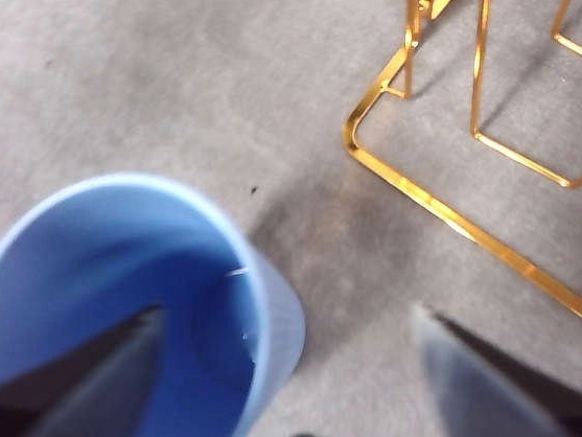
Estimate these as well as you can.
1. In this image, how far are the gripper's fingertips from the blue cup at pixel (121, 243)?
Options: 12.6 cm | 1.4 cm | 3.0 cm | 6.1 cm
6.1 cm
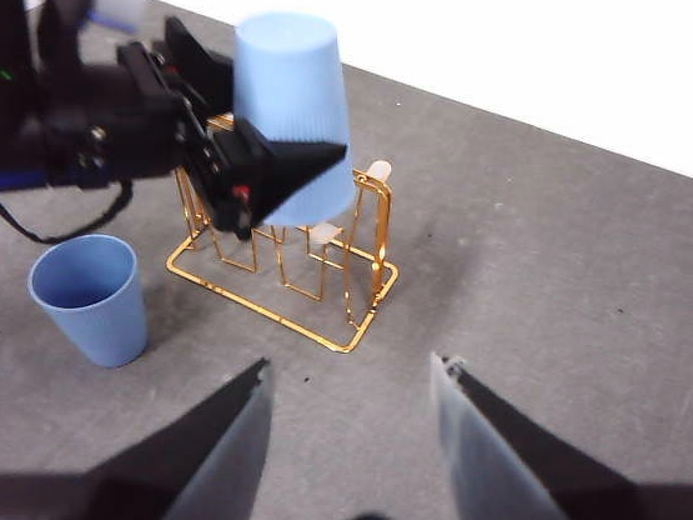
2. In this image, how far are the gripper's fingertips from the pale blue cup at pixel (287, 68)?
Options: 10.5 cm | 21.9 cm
21.9 cm
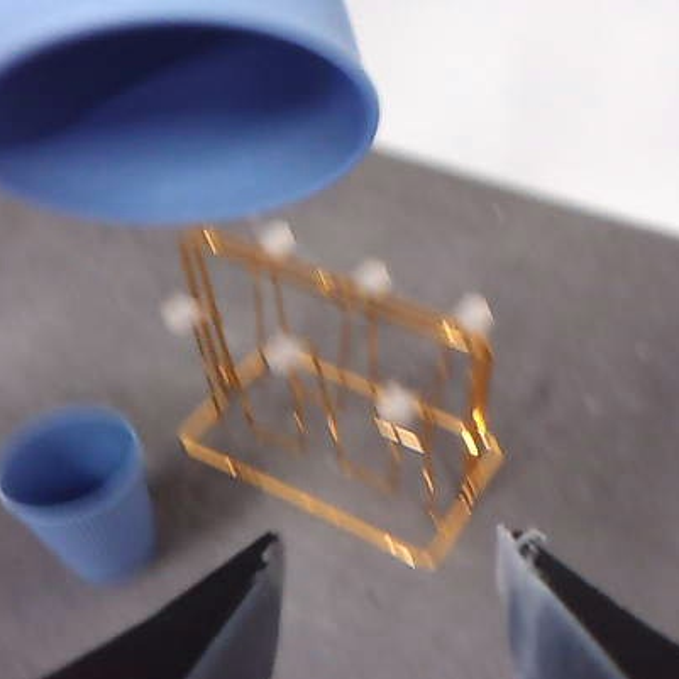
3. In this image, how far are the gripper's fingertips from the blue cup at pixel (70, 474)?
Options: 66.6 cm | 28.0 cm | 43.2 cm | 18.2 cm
43.2 cm
